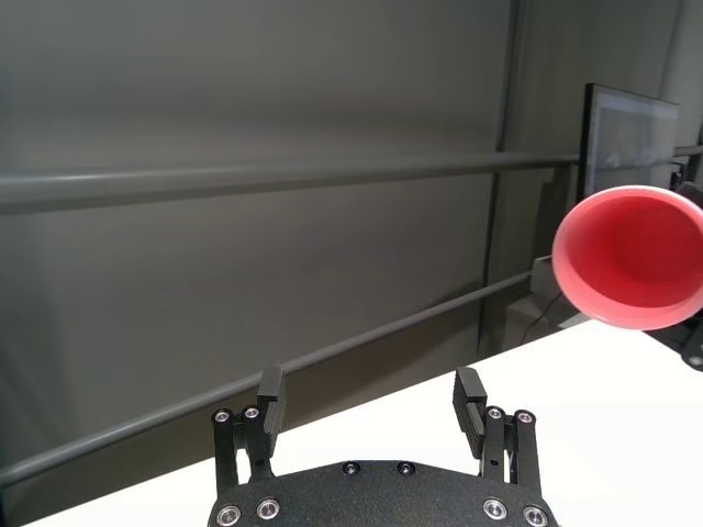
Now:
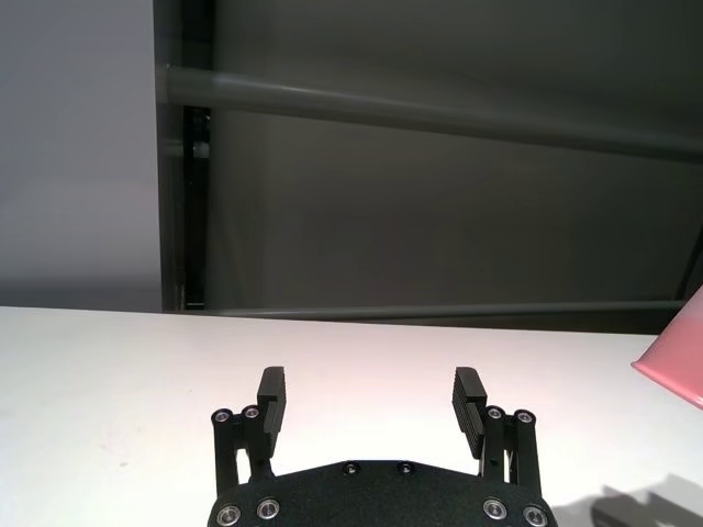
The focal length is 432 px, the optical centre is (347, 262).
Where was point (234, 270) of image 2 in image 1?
[27, 389]
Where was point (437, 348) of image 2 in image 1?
[297, 465]
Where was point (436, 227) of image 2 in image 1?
[266, 275]
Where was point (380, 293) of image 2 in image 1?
[222, 358]
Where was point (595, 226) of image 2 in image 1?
[411, 236]
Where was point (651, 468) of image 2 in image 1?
out of view
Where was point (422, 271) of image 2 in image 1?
[261, 322]
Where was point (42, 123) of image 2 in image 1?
out of view
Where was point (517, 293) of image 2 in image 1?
[358, 314]
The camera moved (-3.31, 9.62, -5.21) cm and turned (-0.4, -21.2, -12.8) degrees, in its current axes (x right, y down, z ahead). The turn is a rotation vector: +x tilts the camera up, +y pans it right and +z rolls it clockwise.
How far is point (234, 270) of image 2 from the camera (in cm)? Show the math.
In image 1: (27, 389)
Lens distortion: small
Without the rotation = (27, 389) rotated by (0.4, 21.2, 12.8) degrees = (213, 319)
Parallax in y = 319 - 270 = 49 px
Pixels from centre = 319 - 262 = 57 px
Depth = (focal length * move down - pixels from centre * move ahead) / parallax = (432 * 9.62 - 57 * (-5.21)) / 49 = (4155.84 - (-296.97)) / 49 = 4452.81 / 49 = 90.9 cm
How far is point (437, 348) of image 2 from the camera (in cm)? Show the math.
In image 1: (297, 465)
Lens distortion: small
Without the rotation = (297, 465) rotated by (0.4, 21.2, 12.8) degrees = (413, 465)
Parallax in y = 465 - 348 = 117 px
Pixels from centre = 465 - 262 = 203 px
Depth = (focal length * move down - pixels from centre * move ahead) / parallax = (432 * 9.62 - 203 * (-5.21)) / 117 = (4155.84 - (-1057.63)) / 117 = 5213.47 / 117 = 44.6 cm
